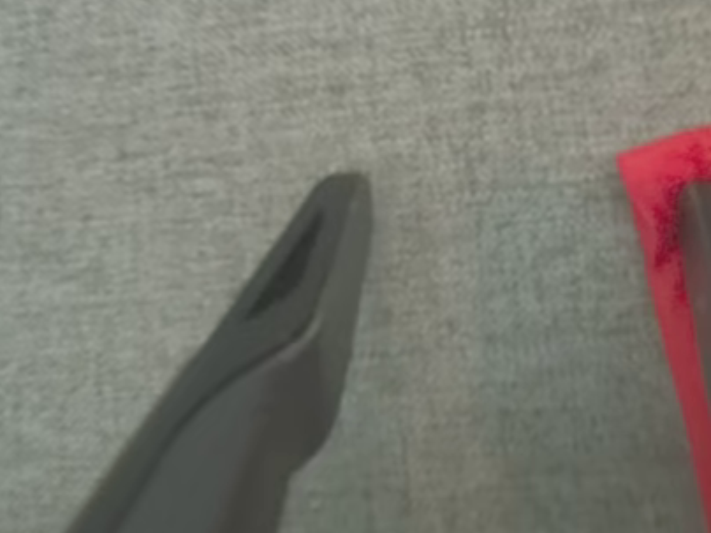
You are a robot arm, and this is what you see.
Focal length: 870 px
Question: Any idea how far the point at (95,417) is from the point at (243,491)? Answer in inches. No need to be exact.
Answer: roughly 2 inches

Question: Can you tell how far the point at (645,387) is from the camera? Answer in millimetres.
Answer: roughly 98 millimetres

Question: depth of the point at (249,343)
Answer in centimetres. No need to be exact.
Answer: roughly 8 centimetres

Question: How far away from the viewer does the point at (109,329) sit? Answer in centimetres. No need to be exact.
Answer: roughly 12 centimetres

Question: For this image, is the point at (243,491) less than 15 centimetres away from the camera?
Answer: yes

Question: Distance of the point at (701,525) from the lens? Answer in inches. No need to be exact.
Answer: roughly 4 inches

